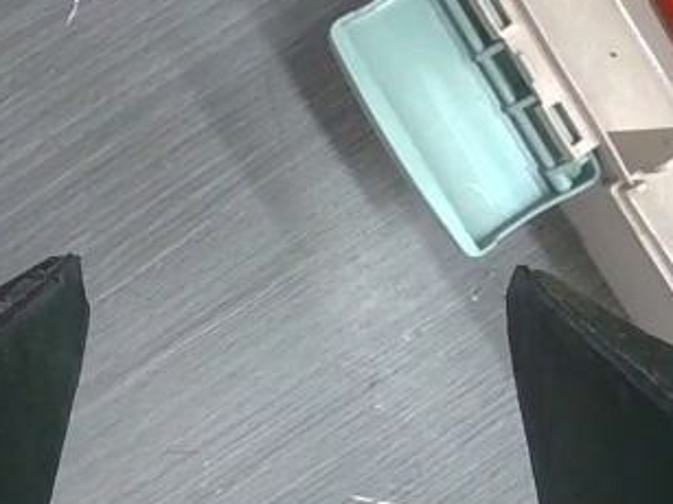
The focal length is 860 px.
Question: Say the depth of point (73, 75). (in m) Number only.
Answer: 0.354

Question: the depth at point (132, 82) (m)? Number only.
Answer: 0.357

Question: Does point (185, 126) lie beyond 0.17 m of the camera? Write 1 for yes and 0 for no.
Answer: 1

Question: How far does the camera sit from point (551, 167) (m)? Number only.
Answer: 0.283

